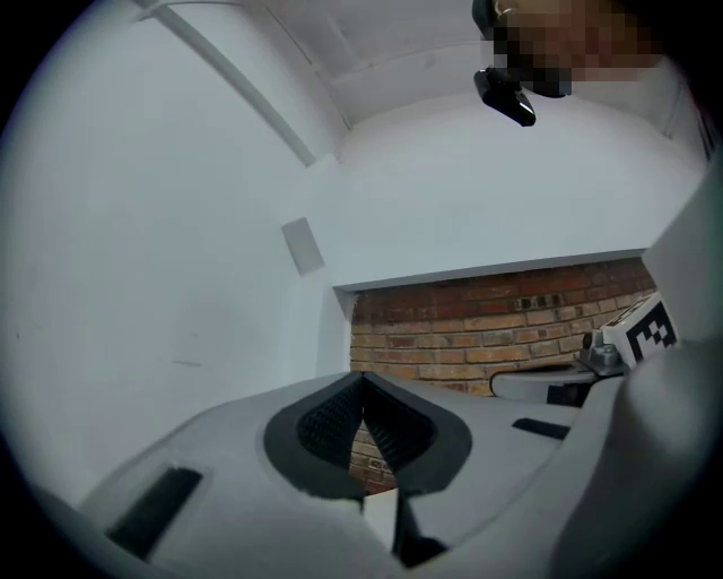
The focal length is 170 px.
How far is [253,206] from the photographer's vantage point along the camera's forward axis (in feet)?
1.794

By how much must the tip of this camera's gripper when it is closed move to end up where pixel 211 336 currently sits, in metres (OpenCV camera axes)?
(-0.436, 0.089, 0.275)

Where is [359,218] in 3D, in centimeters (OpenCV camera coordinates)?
(-0.7, -32.7, 78.3)

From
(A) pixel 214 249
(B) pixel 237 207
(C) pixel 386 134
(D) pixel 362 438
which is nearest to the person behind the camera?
(A) pixel 214 249

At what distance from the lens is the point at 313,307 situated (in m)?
0.656

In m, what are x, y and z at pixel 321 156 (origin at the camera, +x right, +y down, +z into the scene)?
(-0.242, -0.794, 0.873)

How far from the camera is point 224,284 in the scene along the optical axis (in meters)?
0.442

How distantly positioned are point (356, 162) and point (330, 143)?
0.262 metres

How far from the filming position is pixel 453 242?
21.43 inches

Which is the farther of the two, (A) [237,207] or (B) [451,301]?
(B) [451,301]

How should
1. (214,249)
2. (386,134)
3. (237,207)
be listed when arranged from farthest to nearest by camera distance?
(386,134) → (237,207) → (214,249)

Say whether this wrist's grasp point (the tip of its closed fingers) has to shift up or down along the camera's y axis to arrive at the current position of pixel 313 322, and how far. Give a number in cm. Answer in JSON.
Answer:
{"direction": "down", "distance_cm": 8.4}

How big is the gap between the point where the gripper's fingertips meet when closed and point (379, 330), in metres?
0.625

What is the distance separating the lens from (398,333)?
2.223ft

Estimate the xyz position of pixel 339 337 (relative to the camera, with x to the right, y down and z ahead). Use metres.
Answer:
(-0.094, 0.218, 0.711)

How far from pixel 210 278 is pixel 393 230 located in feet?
2.194

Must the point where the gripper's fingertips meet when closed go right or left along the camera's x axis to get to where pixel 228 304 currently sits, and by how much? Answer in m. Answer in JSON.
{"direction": "left", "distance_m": 0.419}

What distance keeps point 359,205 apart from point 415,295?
0.524 meters

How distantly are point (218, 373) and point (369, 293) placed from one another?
2.164 feet

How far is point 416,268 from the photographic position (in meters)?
0.578

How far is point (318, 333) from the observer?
0.606 m

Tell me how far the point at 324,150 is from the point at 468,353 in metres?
1.334

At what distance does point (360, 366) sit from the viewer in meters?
0.695

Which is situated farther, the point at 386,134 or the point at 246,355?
the point at 386,134

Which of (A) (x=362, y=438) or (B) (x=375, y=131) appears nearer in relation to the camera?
(A) (x=362, y=438)

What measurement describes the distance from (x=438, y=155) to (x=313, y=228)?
0.743 m

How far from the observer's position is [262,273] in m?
0.575
